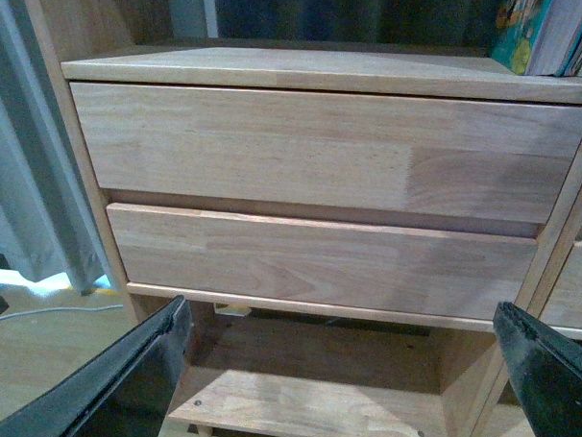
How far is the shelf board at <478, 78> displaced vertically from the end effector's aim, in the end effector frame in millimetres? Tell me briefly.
Moving 14 mm up aligns it.
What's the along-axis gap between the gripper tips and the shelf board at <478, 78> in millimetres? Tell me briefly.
323 mm forward.
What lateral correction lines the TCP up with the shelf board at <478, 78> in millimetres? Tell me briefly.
161 mm to the right or so.
